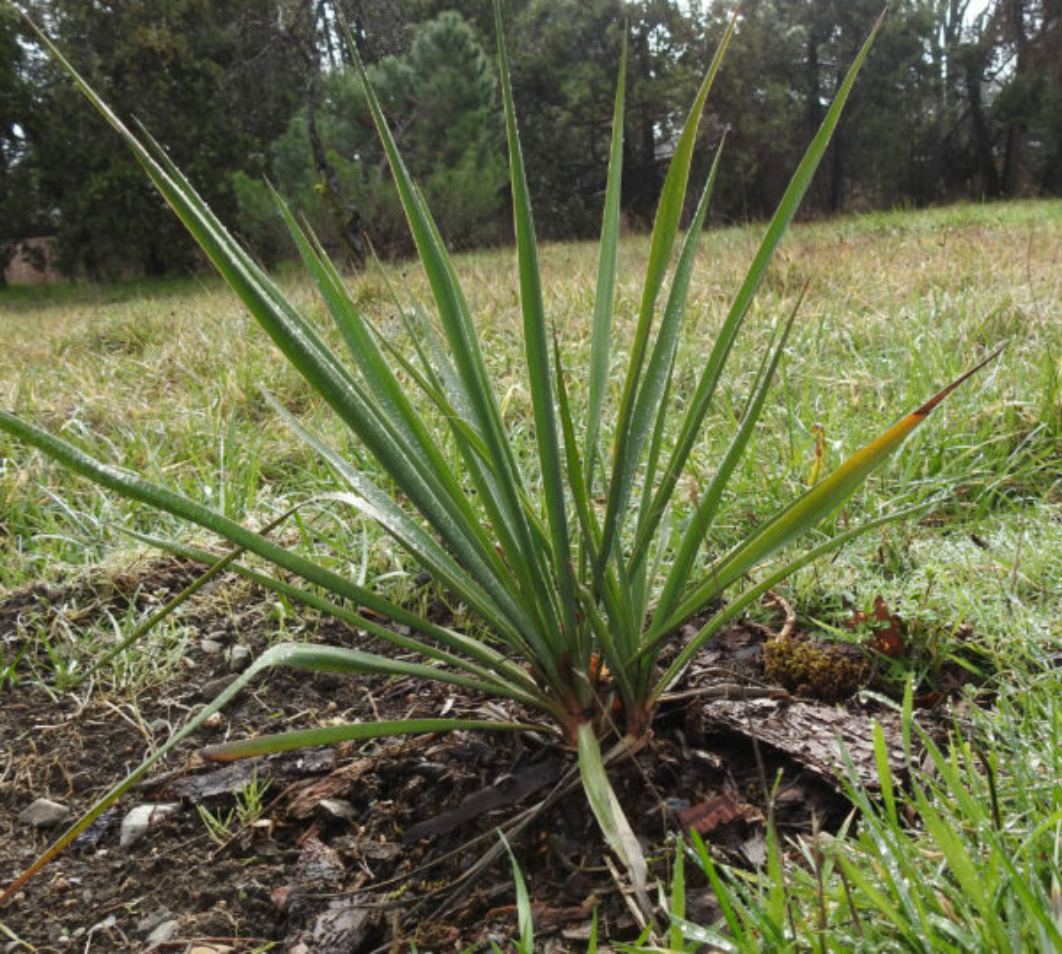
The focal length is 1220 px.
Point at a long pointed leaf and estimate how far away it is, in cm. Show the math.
Pixel: (650, 292)
Edges: (602, 558), (735, 11)
Size in pixels = √((735 - 602)² + (558 - 11)²) = 563 px
Physical size ≈ 40.2 cm
Distance = focal length × physical size / size in pixels = 1220 × 40.2 / 563 = 87.1 cm
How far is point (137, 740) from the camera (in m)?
1.078
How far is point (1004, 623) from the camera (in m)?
1.000
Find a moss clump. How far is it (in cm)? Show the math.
Pixel: (816, 668)
Edges: (763, 657), (868, 677)
Size in pixels = √((868 - 763)² + (677 - 657)²) = 107 px
Physical size ≈ 8.9 cm
Distance = focal length × physical size / size in pixels = 1220 × 8.9 / 107 = 101.5 cm
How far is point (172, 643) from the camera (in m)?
1.209
